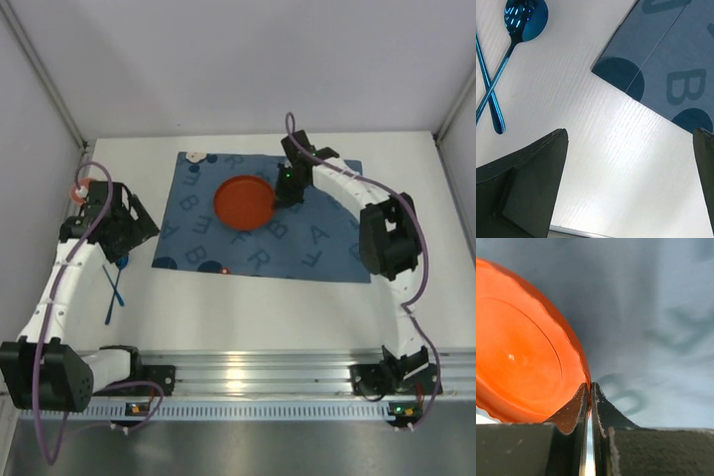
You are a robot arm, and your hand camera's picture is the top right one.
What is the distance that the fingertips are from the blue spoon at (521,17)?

I'd put it at 165 mm.

